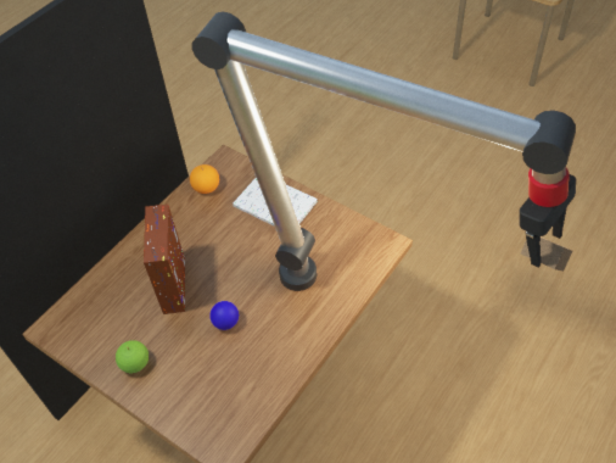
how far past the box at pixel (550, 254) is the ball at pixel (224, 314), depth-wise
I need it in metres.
Something like 0.34 meters.
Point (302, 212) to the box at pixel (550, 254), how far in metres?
Looks like 0.75 meters.
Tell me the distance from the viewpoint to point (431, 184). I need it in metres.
Approximately 2.94 meters.
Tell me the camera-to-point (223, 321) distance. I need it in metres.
It's about 1.68 meters away.
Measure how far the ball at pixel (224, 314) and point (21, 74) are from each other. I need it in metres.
I'd say 0.70 meters.
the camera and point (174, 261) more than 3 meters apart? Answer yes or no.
No
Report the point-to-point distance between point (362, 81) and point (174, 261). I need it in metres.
I get 0.70 meters.
